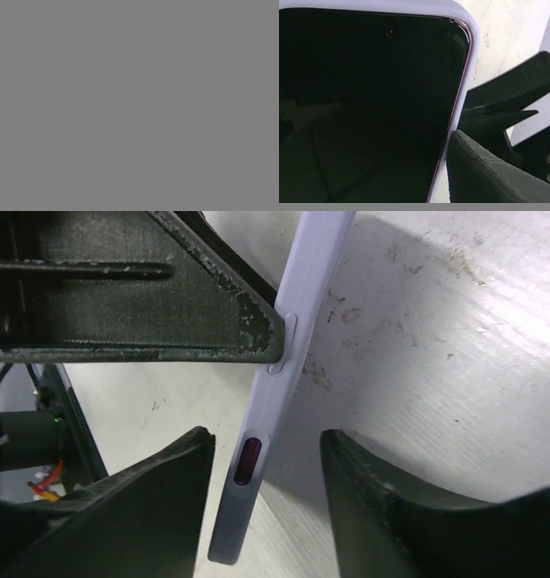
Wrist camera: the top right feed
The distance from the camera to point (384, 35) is 11.7 cm.
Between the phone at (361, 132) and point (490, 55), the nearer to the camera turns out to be the phone at (361, 132).
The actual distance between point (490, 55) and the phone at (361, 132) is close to 32.7 cm.
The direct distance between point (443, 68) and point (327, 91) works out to 4.1 cm.
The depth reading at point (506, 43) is 48.7 cm.
